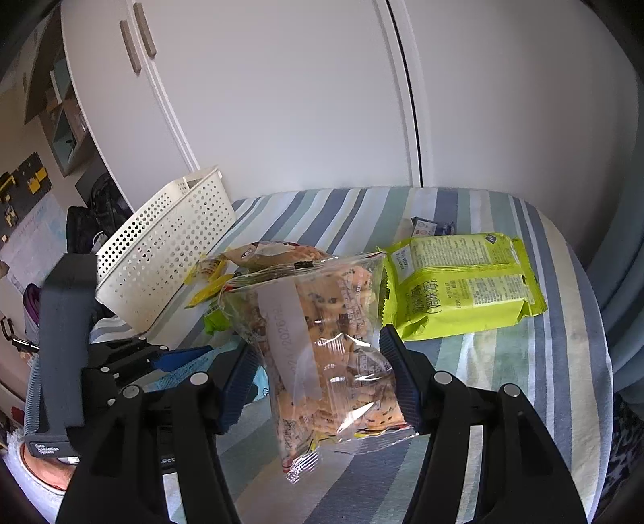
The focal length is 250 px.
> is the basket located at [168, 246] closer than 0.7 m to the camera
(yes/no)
yes
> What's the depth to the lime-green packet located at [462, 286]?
~0.155 m
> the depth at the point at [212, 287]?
~0.256 m
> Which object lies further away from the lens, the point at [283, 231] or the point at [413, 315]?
the point at [283, 231]
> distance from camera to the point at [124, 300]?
~0.242 m
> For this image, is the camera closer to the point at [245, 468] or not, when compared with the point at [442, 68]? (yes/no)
yes
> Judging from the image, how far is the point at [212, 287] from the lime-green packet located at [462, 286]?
~0.242 m
